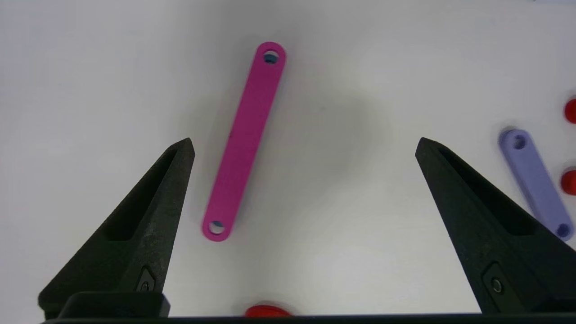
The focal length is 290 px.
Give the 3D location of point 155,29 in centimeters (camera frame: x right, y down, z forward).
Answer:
(-8.6, -8.6, 19.2)

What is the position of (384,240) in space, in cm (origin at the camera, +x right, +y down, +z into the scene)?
(7.0, 5.6, 20.3)

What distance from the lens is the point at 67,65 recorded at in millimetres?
192

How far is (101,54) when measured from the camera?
0.192 metres

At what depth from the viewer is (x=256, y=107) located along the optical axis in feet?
0.581

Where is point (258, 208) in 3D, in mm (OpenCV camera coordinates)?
(-18, 33, 199)

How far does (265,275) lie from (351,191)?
83 millimetres

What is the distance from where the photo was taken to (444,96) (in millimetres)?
198

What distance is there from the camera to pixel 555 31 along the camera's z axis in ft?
0.647

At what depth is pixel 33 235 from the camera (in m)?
0.197

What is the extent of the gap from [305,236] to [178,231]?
8.7 cm

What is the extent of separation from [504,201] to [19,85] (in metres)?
0.271

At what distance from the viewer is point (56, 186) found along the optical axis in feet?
0.642

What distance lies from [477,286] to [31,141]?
0.845ft

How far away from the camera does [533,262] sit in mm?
66

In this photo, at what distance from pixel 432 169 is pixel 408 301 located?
141mm

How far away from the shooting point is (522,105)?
0.200 metres

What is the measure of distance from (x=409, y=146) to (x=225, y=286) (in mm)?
160
